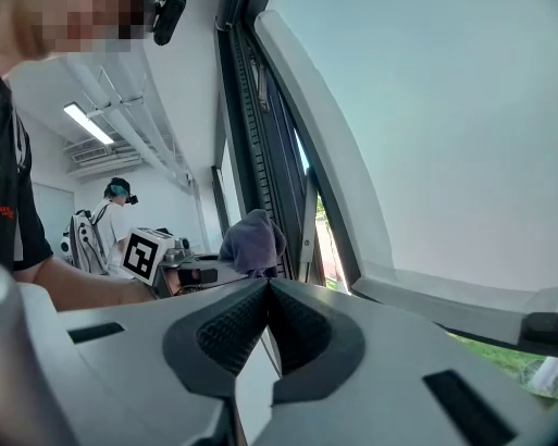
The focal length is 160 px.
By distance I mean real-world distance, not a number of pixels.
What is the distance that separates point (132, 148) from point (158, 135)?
2.174 meters

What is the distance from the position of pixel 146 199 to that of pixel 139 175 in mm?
545

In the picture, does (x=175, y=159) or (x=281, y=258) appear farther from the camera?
(x=175, y=159)

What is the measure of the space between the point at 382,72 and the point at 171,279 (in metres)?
0.429

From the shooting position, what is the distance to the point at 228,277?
229 mm

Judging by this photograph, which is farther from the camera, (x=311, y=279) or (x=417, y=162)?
(x=311, y=279)

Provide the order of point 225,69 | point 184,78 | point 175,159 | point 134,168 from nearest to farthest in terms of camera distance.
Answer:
point 225,69 < point 184,78 < point 175,159 < point 134,168

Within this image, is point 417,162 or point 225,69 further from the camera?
point 225,69

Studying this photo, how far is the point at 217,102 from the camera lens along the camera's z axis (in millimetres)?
724

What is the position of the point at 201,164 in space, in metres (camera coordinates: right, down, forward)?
(-0.888, -0.653, 1.691)

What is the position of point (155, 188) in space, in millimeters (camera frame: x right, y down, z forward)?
(-2582, -655, 2865)

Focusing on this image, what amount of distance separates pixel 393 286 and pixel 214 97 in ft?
3.406

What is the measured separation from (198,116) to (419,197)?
110.2 centimetres

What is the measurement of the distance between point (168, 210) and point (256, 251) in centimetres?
358.1

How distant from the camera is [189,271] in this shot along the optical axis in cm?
21.5

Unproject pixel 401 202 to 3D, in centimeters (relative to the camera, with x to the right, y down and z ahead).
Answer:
(20.0, -2.8, 23.2)

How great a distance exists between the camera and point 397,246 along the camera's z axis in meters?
0.264

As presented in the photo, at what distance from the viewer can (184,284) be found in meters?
0.218

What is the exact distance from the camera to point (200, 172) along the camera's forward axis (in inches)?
77.28

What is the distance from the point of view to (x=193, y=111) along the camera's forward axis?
740 millimetres

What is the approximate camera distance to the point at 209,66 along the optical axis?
463 mm

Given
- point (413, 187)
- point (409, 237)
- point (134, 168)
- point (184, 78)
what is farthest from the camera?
point (134, 168)

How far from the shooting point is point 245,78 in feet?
0.903
